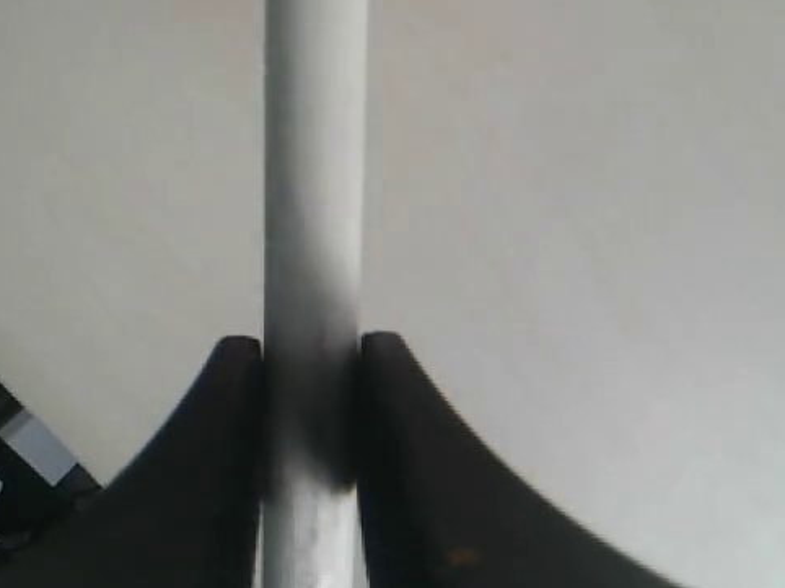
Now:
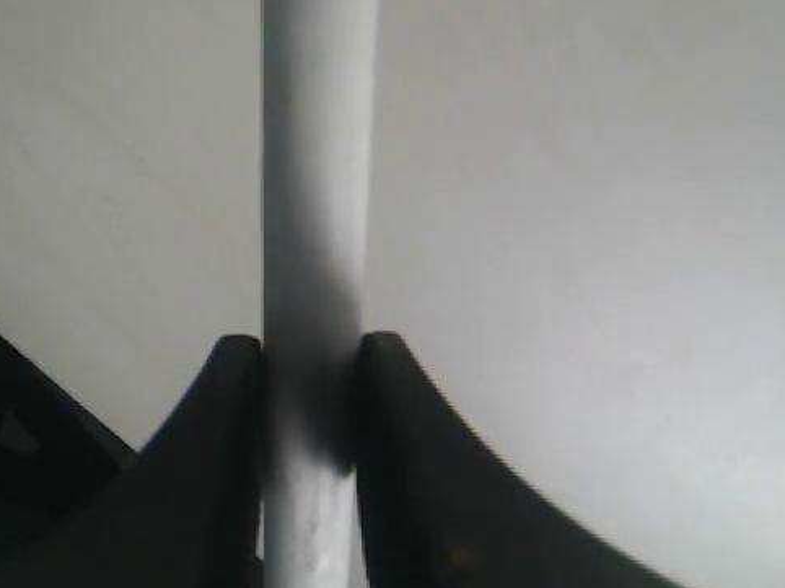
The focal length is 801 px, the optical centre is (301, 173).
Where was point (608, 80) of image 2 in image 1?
[528, 210]
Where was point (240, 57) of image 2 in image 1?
[253, 202]
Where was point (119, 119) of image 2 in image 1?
[163, 253]
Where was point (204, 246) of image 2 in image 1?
hidden
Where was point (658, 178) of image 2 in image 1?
[579, 285]
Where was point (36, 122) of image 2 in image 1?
[101, 258]
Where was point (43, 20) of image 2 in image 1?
[110, 181]
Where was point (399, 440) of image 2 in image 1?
on the gripper
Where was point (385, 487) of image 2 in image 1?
on the gripper
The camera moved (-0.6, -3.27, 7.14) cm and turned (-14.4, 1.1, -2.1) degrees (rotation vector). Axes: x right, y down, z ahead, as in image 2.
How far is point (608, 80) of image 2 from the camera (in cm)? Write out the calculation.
Same point in image 1: (528, 210)
Lens distortion: small
Without the rotation = (528, 210) rotated by (14.4, -1.1, 2.1) degrees = (518, 15)
Shift in x = 518 - 608 = -90 px
Pixels from centre = 518 - 301 = 217 px
Depth = (focal length · move right - pixels from centre · move ahead) / shift = (801 · (-0.6) - 217 · 7.14) / (-90) = (-480.6 - 1549.38) / (-90) = -2029.98 / (-90) = 22.6 cm
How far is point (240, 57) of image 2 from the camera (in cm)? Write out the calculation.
Same point in image 1: (253, 202)
Lens distortion: small
Without the rotation = (253, 202) rotated by (14.4, -1.1, 2.1) degrees = (239, -4)
Shift in y = -4 - 57 = -61 px
Pixels from centre = -4 - 173 = -177 px
Depth = (focal length · move down - pixels from centre · move ahead) / shift = (801 · (-3.27) - (-177) · 7.14) / (-61) = (-2619.27 - (-1263.78)) / (-61) = -1355.49 / (-61) = 22.2 cm
